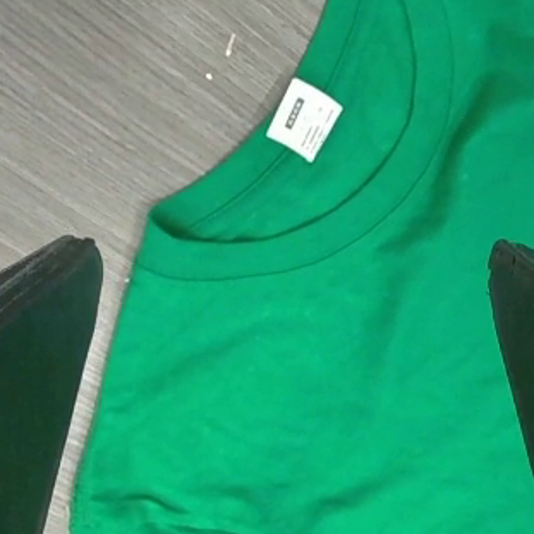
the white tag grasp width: 3 cm
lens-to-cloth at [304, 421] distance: 34 cm
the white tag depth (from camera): 31 cm
